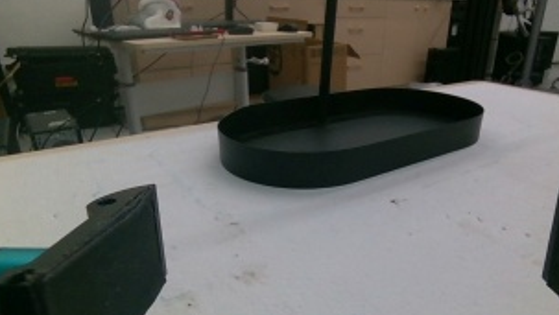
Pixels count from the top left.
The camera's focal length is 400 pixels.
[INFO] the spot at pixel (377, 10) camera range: 279.4 centimetres.
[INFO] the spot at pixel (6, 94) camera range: 220.2 centimetres.
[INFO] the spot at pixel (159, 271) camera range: 8.7 centimetres.
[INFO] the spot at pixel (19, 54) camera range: 225.0 centimetres.
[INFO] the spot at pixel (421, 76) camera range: 320.1 centimetres.
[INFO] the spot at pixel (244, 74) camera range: 207.5 centimetres.
